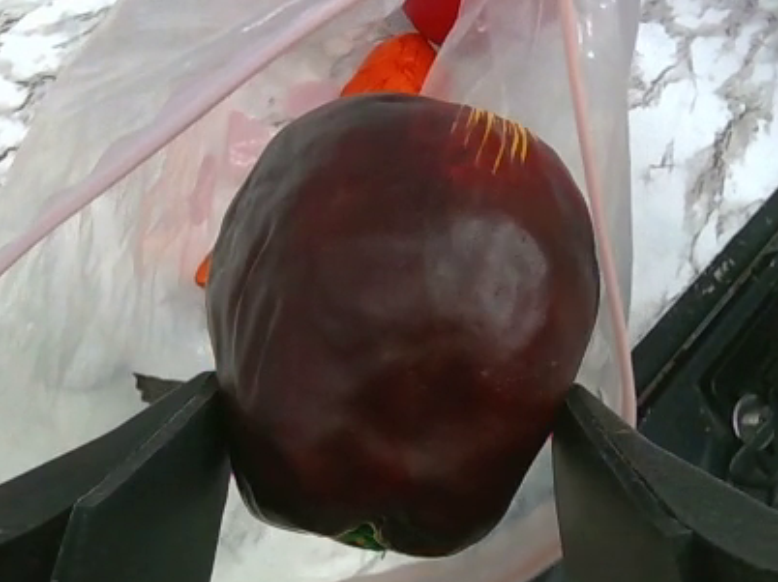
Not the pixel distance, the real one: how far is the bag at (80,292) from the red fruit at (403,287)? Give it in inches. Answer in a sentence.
The real-world distance between the bag at (80,292) and the red fruit at (403,287) is approximately 8.2 inches.
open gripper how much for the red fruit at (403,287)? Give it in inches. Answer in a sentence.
The span of the red fruit at (403,287) from edge to edge is 2.5 inches.
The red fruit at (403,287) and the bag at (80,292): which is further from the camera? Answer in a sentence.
When the red fruit at (403,287) and the bag at (80,292) are compared by camera distance, the farther is the bag.
